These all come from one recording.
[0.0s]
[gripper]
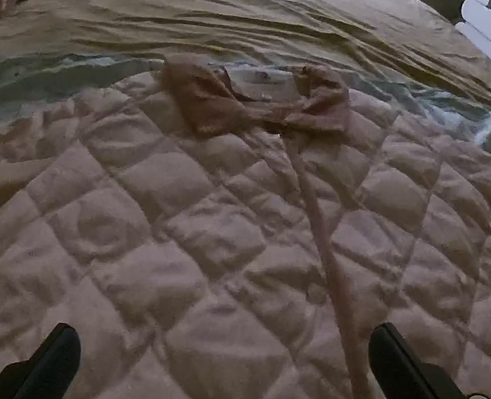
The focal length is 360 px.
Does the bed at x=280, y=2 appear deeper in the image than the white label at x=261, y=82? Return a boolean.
True
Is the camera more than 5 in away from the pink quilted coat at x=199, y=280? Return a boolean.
True
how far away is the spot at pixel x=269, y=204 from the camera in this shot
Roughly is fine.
The camera is 12 in from the spot at pixel x=269, y=204.
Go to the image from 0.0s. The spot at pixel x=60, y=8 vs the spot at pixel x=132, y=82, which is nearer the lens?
The spot at pixel x=132, y=82 is closest.
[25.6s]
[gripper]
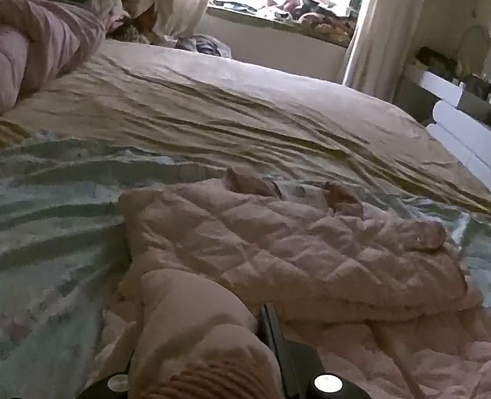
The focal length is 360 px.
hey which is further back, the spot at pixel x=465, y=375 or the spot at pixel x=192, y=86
The spot at pixel x=192, y=86 is the more distant one.
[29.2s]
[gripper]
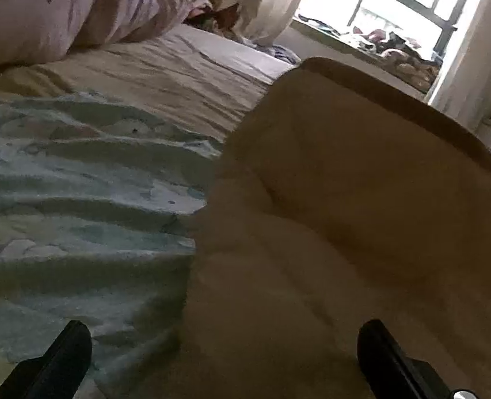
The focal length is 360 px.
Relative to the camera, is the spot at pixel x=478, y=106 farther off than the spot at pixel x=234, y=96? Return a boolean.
True
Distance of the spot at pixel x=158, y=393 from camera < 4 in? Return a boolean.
False
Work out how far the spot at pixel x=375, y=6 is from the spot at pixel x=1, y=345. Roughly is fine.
Around 141 in.
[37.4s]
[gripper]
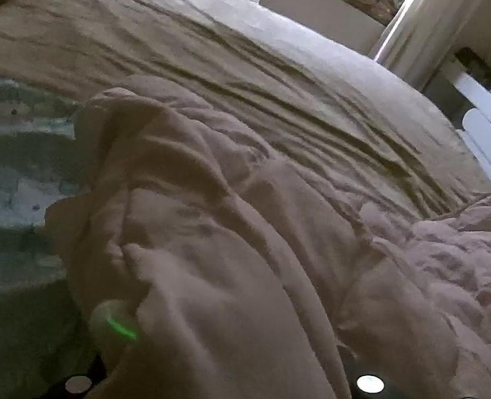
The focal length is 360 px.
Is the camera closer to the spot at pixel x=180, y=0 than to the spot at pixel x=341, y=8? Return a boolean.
True
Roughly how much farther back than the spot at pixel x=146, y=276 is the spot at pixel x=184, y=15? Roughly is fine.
29 in, approximately.
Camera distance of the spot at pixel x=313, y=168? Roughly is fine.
I'd estimate 20 in.
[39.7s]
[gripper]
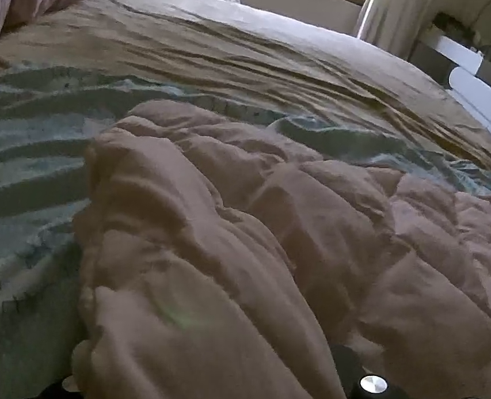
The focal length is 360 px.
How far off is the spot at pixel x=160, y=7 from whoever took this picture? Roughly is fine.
Around 42 in.
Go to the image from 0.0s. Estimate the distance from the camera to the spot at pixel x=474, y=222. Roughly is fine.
Estimated at 12 in.
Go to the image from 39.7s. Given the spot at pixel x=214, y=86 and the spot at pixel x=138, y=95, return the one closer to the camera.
the spot at pixel x=138, y=95
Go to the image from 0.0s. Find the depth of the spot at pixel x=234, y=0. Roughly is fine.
It's roughly 31 in from the lens.
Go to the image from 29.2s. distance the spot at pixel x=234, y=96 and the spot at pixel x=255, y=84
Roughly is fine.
They're about 8 in apart.
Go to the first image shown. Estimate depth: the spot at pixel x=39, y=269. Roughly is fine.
Somewhere near 9 in.
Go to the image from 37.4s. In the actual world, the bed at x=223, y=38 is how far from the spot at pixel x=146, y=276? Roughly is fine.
About 32 in, straight-line.
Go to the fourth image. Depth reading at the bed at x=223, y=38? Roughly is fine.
It's 30 in away.
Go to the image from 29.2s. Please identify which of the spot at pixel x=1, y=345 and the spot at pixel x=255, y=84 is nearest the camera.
the spot at pixel x=1, y=345
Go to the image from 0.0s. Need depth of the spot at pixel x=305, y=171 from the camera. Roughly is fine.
I'd estimate 14 in.
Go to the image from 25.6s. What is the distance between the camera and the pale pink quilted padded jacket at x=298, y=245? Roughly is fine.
15 in, roughly.
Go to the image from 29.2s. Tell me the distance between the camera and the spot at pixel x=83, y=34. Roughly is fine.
Its depth is about 26 in.
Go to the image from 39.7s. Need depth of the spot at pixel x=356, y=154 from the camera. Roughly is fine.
The depth is 19 in.
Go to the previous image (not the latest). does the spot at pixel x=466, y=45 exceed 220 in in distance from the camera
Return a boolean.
False
